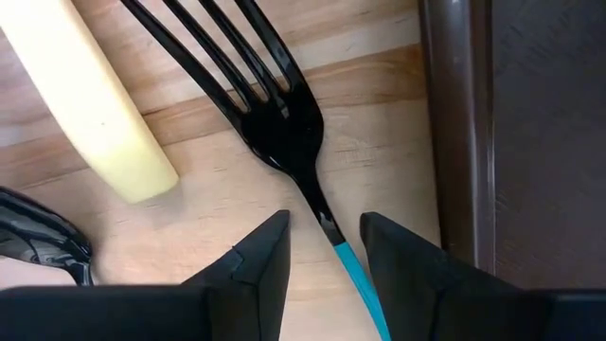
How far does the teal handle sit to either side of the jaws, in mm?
3 mm to the right
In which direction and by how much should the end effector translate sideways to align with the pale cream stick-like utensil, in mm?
70 mm to the left
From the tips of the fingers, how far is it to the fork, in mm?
42 mm
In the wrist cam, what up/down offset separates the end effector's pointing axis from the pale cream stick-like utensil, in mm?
49 mm up
